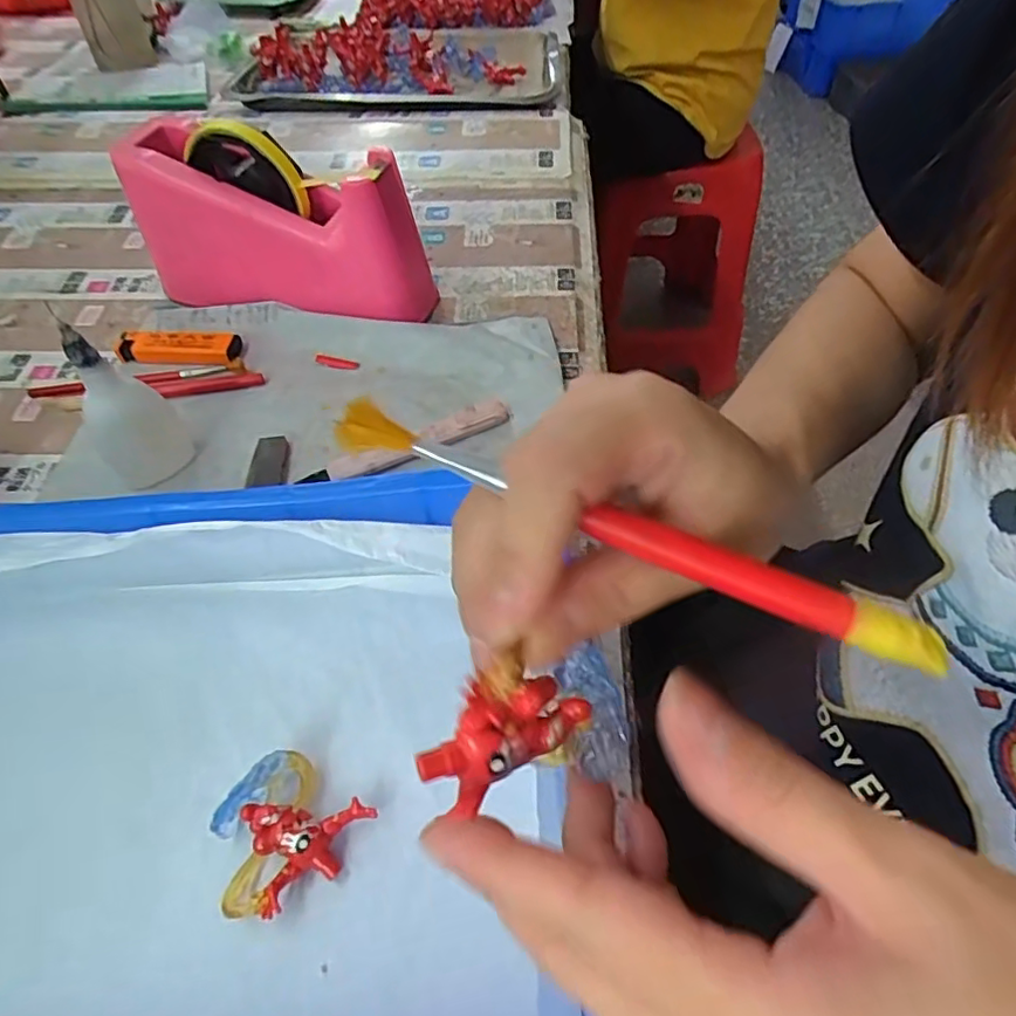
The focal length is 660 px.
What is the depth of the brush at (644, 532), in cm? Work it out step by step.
Edge pixels: (338, 420), (949, 657)
Real size parallel to the image plane ≈ 14.8 cm
Apparent size = √((949 − 338)² + (657 − 420)²) = 655 px
Distance = focal length × real size / apparent size = 660 × 14.8 / 655 = 14.9 cm
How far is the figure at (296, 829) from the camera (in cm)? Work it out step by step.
Edge pixels: (319, 780), (221, 911)
Real size parallel to the image plane ≈ 6.3 cm
Apparent size = √((319 − 221)² + (911 − 780)²) = 164 px
Distance = focal length × real size / apparent size = 660 × 6.3 / 164 = 25.4 cm
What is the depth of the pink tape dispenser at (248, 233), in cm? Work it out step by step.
Edge pixels: (130, 208), (419, 231)
Real size parallel to the image plane ≈ 19.0 cm
Apparent size = √((419 − 130)² + (231 − 208)²) = 290 px
Distance = focal length × real size / apparent size = 660 × 19.0 / 290 = 43.2 cm
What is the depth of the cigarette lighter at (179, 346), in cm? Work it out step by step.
Edge pixels: (115, 346), (244, 349)
Real size parallel to the image plane ≈ 8.6 cm
Apparent size = √((244 − 115)² + (349 − 346)²) = 129 px
Distance = focal length × real size / apparent size = 660 × 8.6 / 129 = 44.0 cm
